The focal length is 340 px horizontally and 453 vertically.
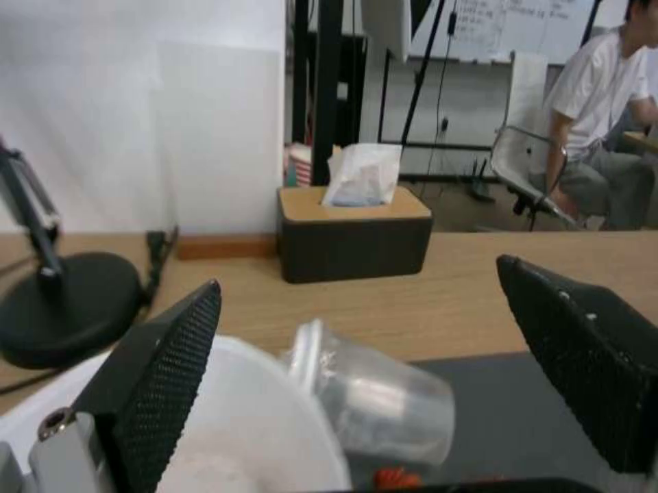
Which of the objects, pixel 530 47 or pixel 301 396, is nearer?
pixel 301 396

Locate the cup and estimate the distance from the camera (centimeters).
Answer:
(384, 404), 29.4 centimeters

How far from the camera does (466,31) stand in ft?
7.363

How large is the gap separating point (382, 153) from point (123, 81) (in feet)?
1.210

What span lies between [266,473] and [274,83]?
1.201ft

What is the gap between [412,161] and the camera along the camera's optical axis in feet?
9.062

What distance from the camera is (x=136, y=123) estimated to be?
47.1 centimetres

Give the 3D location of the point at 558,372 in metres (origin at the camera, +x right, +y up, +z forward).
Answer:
(0.063, -0.025, 0.090)

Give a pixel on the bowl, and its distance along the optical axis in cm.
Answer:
(260, 425), 24.6 cm

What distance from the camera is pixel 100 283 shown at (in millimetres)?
417

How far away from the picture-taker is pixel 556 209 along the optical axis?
168.2cm

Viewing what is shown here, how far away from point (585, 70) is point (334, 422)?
1.854 m

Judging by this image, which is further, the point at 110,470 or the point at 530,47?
the point at 530,47

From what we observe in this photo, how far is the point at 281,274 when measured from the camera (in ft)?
1.666

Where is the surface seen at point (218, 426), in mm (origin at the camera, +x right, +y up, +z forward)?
(-87, -106, 263)

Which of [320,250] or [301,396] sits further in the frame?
[320,250]

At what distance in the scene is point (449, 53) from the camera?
2284 mm

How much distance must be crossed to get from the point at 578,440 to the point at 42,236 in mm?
598

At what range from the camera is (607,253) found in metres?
0.646
